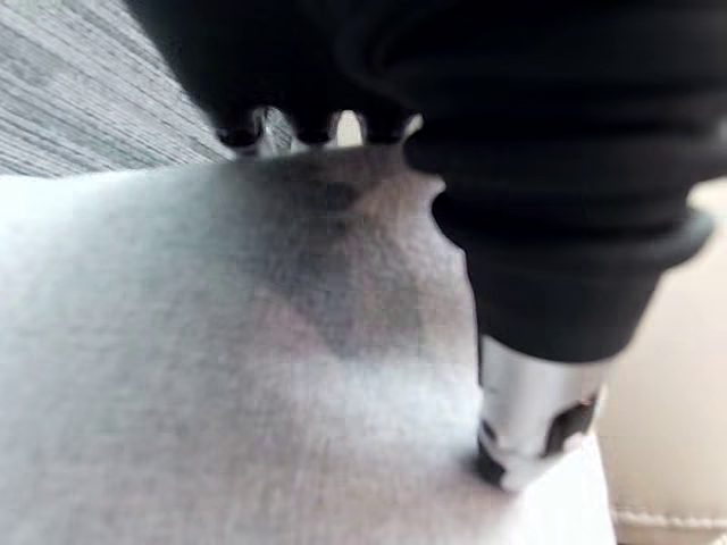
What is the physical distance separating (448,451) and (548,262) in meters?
0.065

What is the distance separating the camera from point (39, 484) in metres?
0.073

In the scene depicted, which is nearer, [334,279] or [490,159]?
[490,159]

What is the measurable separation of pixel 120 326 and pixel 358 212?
8.1cm

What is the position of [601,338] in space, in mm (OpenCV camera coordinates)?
(40, 10, 60)

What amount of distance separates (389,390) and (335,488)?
0.092ft

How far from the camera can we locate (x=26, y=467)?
7.4 cm

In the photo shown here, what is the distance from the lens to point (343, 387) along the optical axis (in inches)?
3.78

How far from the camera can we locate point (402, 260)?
0.120 metres

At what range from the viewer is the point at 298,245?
0.386 feet

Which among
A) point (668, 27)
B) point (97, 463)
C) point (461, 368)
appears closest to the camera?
point (668, 27)

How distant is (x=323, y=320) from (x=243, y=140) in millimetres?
70

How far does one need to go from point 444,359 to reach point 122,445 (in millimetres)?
86

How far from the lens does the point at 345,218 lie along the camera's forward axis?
0.124 m

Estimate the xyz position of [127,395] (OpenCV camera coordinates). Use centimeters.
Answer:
(-6.1, 2.8, 8.6)

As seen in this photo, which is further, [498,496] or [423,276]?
[423,276]

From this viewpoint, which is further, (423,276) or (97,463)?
(423,276)

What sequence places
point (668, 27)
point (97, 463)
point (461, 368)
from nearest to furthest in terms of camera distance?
point (668, 27)
point (97, 463)
point (461, 368)

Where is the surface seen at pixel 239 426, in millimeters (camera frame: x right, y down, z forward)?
(-33, 35, 86)

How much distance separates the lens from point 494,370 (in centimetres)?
7.4

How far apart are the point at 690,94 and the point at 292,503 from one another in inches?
4.06

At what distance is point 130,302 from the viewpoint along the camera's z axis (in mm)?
99

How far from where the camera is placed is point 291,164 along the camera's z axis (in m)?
0.130
